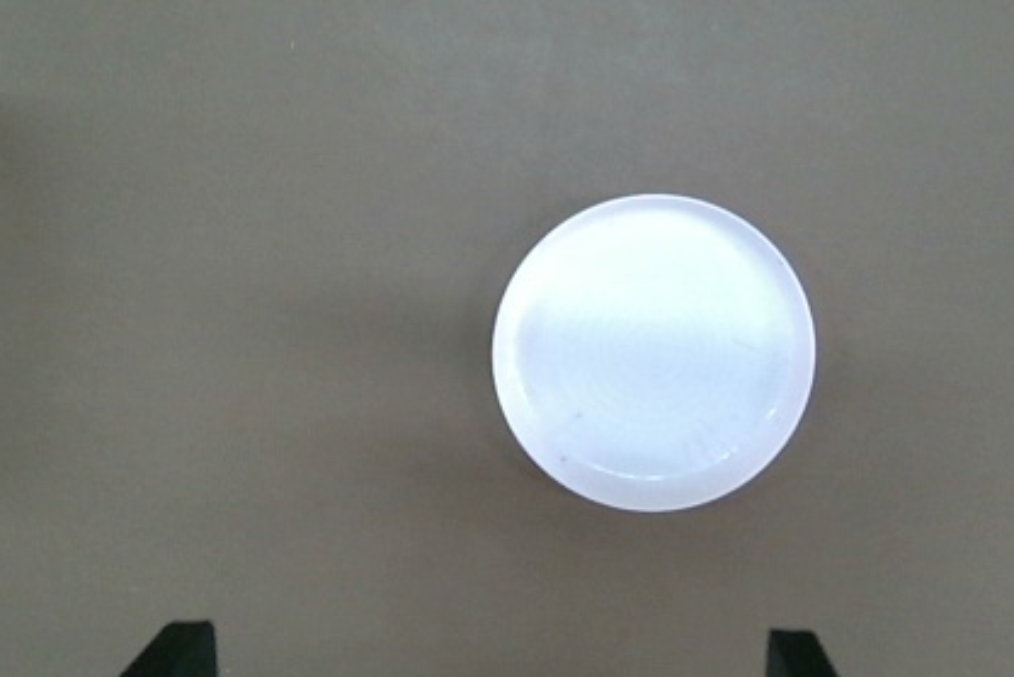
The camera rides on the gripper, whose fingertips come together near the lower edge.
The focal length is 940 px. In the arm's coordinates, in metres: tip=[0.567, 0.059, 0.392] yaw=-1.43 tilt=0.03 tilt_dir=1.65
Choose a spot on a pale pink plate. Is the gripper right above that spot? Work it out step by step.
Pale pink plate: at (656, 350)
Spot straight below the gripper: (556, 337)
Error right in the picture: about 0.057 m
Error up in the picture: about -0.009 m
Picture right, in the arm's axes = (cos(yaw), sin(yaw)) = (cos(-1.43), sin(-1.43)) = (0.140, -0.990)
Picture up, in the arm's axes = (-sin(yaw), cos(yaw)) = (0.990, 0.140)
Move = error right * picture right + error up * picture up = 0.057 * (0.140, -0.990) + (-0.009) * (0.990, 0.140) = (-0.001, -0.058) m
New position = tip + move = (0.567, 0.059) + (-0.001, -0.058) = (0.566, 0.001) m
Length of the move = sqrt((-0.001)^2 + (-0.058)^2) = 0.058 m
Lined up (within 0.02 m)? 0.058 >= 0.02, so no
